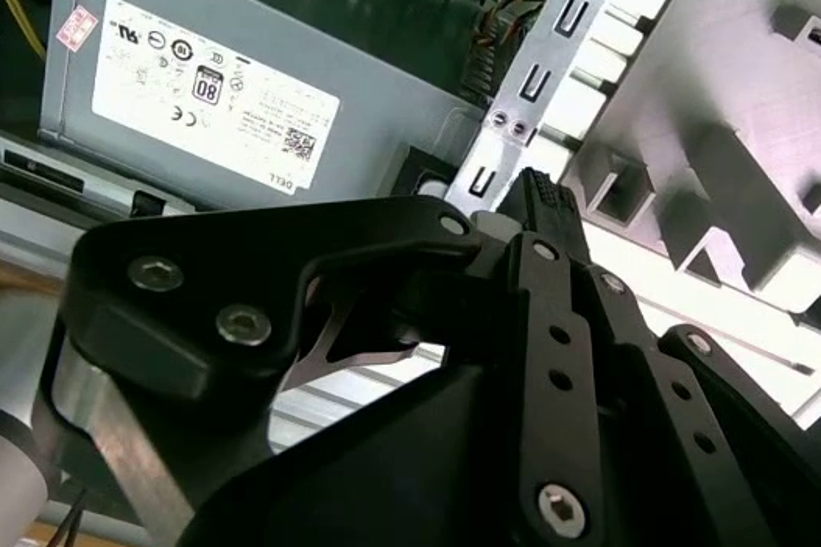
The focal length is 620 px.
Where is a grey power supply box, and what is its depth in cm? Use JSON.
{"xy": [242, 61], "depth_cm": 20.0}
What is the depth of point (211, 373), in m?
0.07
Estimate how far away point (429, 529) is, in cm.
6.4
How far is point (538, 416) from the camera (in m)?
0.07
